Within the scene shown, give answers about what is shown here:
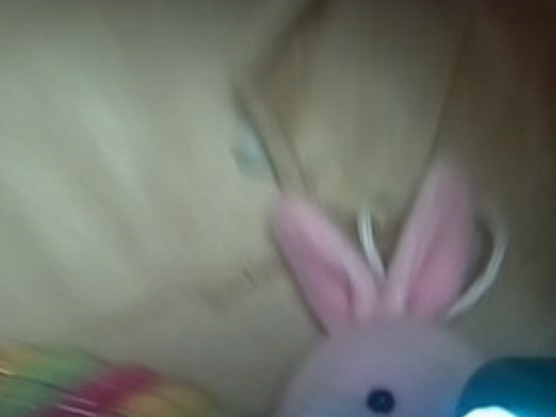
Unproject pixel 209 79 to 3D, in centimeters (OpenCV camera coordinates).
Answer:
(-1.4, -2.7, 13.8)

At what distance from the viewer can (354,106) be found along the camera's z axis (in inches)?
5.54

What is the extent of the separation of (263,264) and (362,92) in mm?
41

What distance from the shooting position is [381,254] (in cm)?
12.6

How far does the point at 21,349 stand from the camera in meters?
0.12

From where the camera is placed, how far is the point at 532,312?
0.461ft

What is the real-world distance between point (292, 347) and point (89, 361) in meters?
0.04

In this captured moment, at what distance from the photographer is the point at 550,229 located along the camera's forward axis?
0.14m

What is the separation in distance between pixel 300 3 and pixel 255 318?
0.07 meters

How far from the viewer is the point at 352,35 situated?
14.1 centimetres

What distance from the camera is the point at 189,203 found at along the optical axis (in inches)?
5.32

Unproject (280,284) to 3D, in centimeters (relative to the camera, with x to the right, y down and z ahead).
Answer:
(0.1, 1.5, 13.5)

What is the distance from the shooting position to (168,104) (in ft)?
0.45

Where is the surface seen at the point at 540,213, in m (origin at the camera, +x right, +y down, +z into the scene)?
(0.053, 0.001, 0.143)

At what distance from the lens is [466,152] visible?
5.59 inches

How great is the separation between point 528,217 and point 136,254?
0.08m

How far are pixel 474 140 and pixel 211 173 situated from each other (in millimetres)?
54
